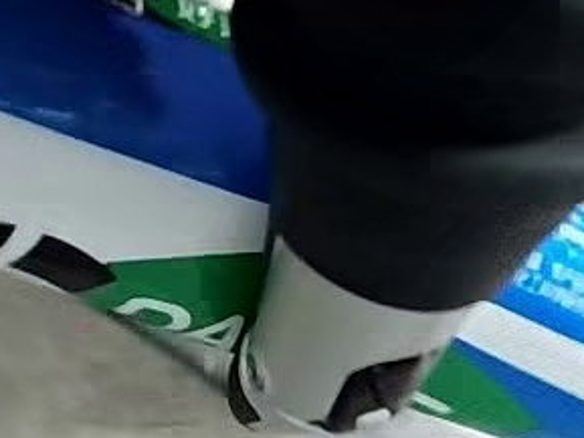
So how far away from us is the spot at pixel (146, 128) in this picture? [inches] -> approx. 3.1 inches
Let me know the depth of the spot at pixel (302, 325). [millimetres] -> approx. 84 millimetres
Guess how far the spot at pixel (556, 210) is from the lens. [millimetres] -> approx. 67 millimetres
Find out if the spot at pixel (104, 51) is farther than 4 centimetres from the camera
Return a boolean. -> true
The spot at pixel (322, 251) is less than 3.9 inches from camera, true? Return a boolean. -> true
